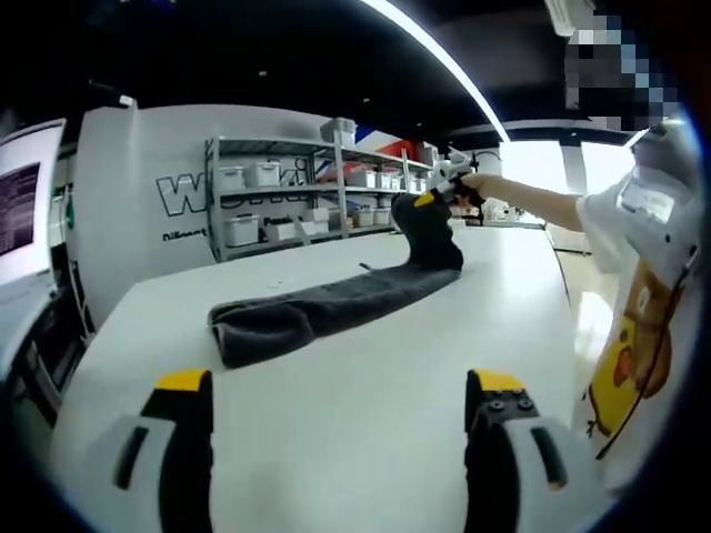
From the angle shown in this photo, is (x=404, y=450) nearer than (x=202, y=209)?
Yes

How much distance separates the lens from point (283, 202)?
2.75 metres

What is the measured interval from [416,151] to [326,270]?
17.445 ft

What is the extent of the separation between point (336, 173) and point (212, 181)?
1698mm

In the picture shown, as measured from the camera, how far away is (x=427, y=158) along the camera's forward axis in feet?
16.07

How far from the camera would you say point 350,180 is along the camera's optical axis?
3.46m

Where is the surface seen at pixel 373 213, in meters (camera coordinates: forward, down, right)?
(3.211, -0.750, 0.326)

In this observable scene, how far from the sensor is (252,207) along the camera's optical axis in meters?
2.48

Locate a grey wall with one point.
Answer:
(144, 200)

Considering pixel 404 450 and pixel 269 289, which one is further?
pixel 269 289

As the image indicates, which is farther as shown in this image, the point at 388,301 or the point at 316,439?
the point at 388,301

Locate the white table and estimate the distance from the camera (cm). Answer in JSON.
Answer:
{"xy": [367, 411], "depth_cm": 16.9}

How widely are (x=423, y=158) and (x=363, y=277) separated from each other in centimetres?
539.6

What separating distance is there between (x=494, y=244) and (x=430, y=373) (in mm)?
1002

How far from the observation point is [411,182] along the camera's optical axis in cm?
446.3

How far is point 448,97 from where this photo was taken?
3265 mm

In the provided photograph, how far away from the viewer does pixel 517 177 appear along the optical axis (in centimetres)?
428.4

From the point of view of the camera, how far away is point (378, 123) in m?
4.01

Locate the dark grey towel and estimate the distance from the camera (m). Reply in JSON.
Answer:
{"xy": [322, 311], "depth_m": 0.323}

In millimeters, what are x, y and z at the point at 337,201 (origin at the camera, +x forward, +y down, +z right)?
(3250, -938, -189)
